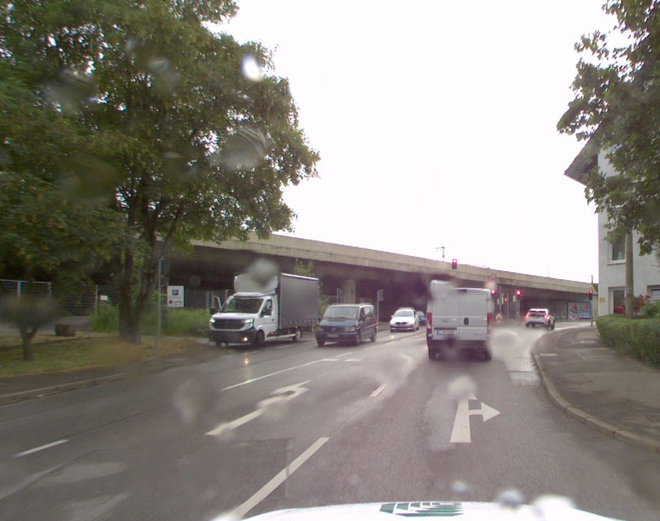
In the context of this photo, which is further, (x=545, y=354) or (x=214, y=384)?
(x=545, y=354)

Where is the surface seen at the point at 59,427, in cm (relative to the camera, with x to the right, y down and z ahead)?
(-376, 239, 766)

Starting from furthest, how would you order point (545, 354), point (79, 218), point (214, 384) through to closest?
point (545, 354)
point (79, 218)
point (214, 384)

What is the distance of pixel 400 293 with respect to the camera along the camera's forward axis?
75.6 m

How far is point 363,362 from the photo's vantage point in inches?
588

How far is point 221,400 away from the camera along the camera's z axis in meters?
9.35

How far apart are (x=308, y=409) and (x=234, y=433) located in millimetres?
1606

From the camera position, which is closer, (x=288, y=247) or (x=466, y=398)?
(x=466, y=398)

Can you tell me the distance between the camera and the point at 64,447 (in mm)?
6420

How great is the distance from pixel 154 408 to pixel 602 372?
29.8 ft

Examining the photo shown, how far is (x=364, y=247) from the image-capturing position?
4963 cm

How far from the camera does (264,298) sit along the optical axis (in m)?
22.2

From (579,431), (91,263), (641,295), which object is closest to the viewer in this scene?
(579,431)

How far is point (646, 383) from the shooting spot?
8538 millimetres

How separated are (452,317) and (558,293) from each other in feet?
220

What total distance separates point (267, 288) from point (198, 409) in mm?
14136

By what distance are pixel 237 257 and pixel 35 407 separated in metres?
36.0

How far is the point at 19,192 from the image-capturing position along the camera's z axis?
12305 mm

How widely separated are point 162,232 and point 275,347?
20.6 feet

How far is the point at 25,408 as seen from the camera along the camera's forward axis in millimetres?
9394

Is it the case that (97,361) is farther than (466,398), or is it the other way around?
(97,361)

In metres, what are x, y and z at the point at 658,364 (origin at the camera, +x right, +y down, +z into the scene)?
(7.69, 2.38, 10.47)

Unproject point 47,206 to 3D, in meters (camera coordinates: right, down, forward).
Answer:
(-5.71, -1.02, 11.73)
